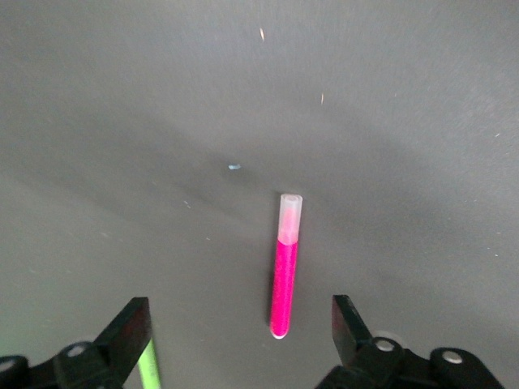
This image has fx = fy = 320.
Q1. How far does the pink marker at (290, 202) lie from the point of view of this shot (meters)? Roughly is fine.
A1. The pink marker at (290, 202) sits about 0.23 m away.

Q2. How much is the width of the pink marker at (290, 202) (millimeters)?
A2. Maybe 17 mm.

